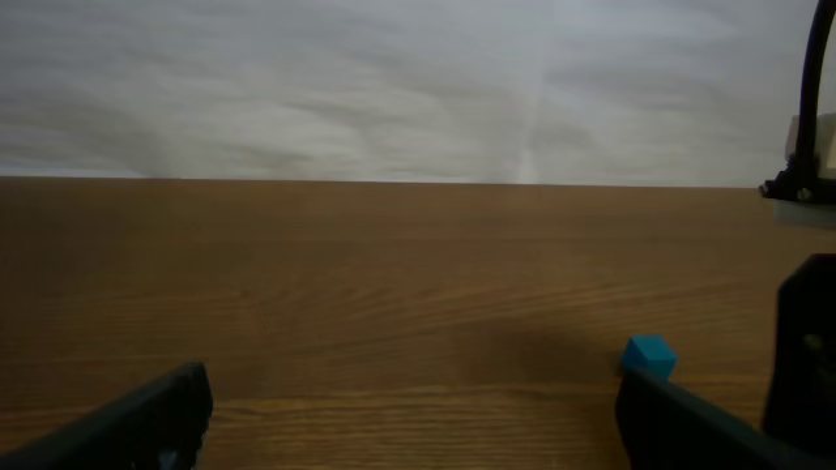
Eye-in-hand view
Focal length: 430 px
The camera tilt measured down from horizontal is 30°.
